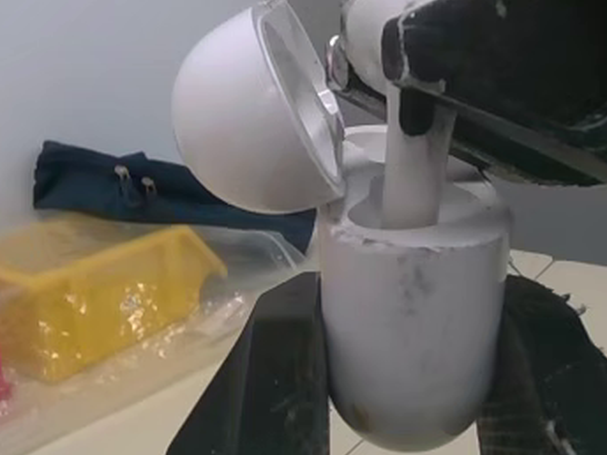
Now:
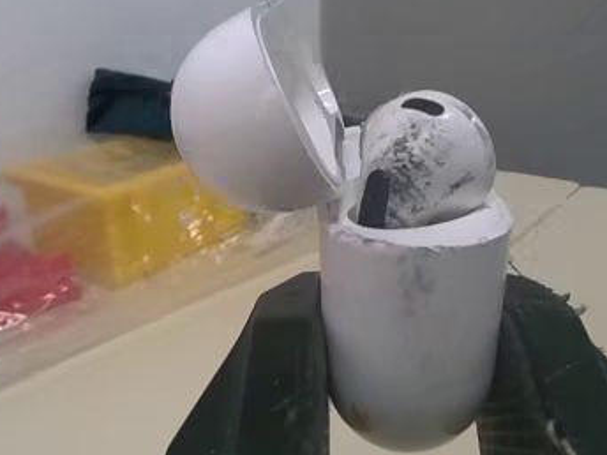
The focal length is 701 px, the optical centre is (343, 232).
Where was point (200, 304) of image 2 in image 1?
[140, 405]
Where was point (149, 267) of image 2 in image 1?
[85, 363]
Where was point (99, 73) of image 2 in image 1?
[47, 145]
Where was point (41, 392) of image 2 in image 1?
out of view
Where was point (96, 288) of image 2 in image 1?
[21, 390]
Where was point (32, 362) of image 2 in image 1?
out of view
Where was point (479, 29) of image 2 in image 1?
hidden
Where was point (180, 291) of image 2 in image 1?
[119, 391]
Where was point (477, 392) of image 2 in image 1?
on the gripper
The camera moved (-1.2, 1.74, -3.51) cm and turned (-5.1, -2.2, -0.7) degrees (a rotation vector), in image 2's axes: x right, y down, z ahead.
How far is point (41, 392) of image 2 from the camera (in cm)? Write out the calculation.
Same point in image 1: out of view, so can't triangulate
Depth ≈ 37.4 cm
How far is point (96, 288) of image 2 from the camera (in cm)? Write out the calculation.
Same point in image 1: (21, 390)
Lens distortion: small
Corrected for the turn = (21, 390) rotated by (5.1, 2.2, 0.7) degrees = (56, 320)
Parallax in x = 56 - 96 = -40 px
Pixels from centre = 56 - 343 = -287 px
Depth = (focal length · move right - pixels from centre · move ahead) / parallax = (701 · (-1.2) - (-287) · (-3.51)) / (-40) = (-841.2 - 1007.37) / (-40) = -1848.57 / (-40) = 46.2 cm
